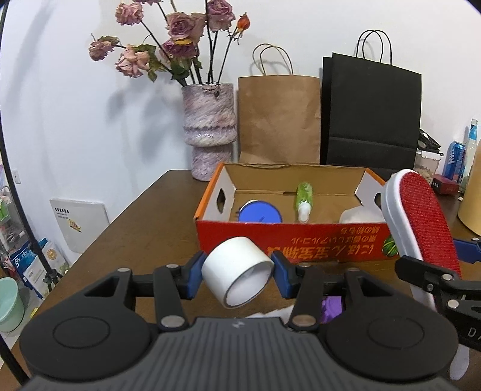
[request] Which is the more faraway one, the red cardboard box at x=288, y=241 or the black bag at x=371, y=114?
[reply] The black bag is the farther one.
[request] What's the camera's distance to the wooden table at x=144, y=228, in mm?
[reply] About 372mm.
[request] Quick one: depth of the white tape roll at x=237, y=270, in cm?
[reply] It's about 12.0cm away.
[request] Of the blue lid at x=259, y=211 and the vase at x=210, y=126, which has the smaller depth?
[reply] The blue lid.
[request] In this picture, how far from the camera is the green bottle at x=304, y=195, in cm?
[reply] Approximately 41.7cm.
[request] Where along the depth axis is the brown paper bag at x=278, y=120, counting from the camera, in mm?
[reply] Roughly 509mm.
